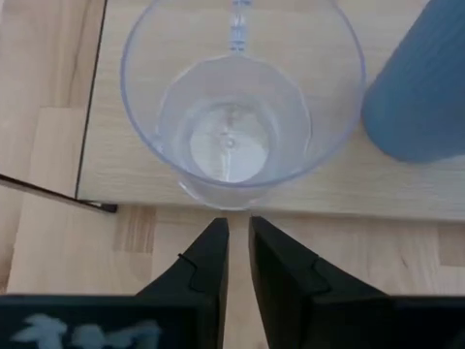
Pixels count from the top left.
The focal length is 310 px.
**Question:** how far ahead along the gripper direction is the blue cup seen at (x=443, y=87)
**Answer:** Close to 18 mm.

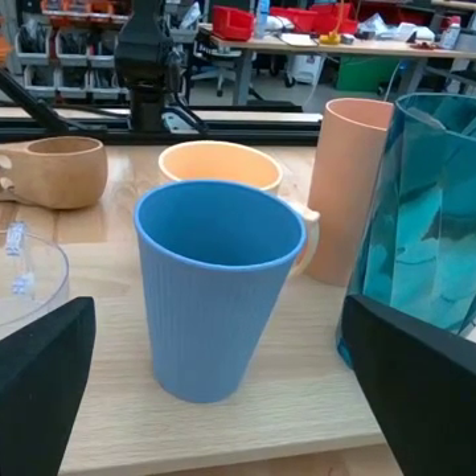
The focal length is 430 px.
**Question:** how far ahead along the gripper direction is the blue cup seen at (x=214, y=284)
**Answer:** Close to 65 mm.

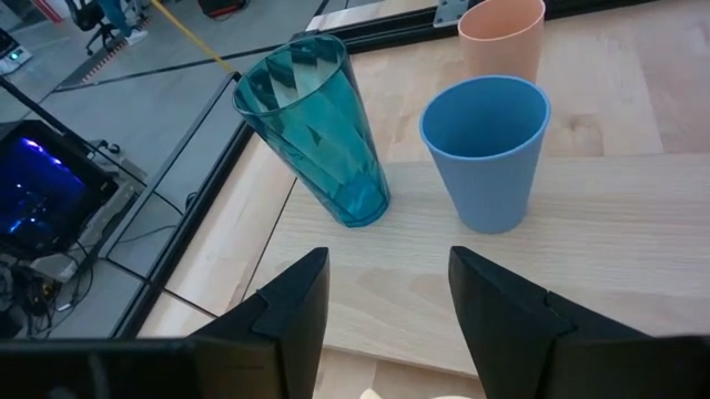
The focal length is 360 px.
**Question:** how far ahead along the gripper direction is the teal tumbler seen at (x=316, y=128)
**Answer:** Close to 152 mm.

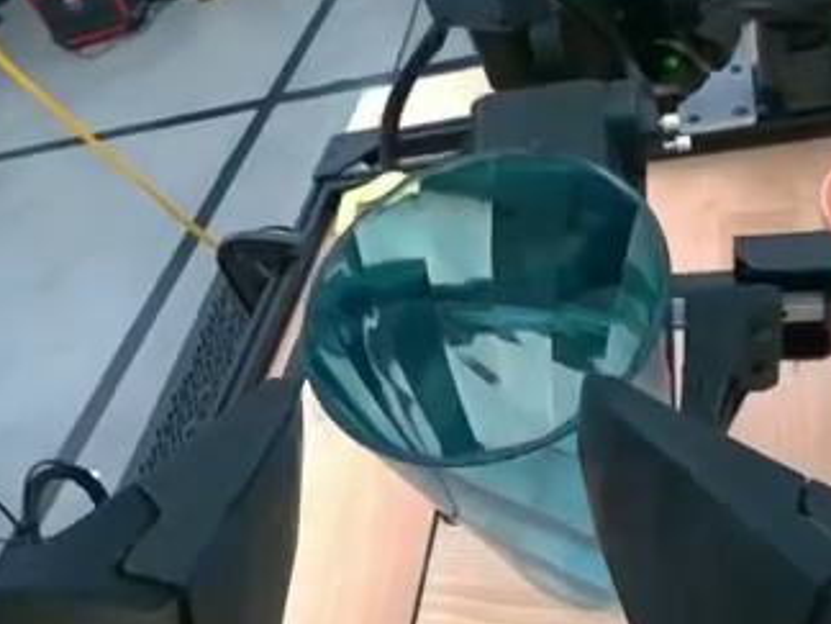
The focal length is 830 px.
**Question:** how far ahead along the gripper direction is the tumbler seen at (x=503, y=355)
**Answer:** Close to 135 mm.

